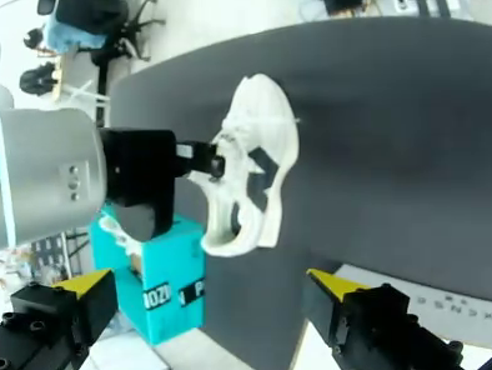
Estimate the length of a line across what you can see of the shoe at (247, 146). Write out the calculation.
Actual size ~ 28.3 cm
Opposite edges: (222, 255), (265, 76)
Size in pixels = sqrt((265 - 222)**2 + (255 - 76)**2) = 184 px
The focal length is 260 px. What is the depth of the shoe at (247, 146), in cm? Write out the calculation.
Distance from the camera = focal length * actual size / size in pixels = 260 * 28.3 / 184 = 40.0 cm
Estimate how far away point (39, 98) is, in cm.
250.6
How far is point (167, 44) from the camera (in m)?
1.96
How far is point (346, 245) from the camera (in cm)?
33.8
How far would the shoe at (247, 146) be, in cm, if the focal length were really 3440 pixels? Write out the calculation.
Distance from the camera = focal length * actual size / size in pixels = 3440 * 28.3 / 184 = 529.1 cm
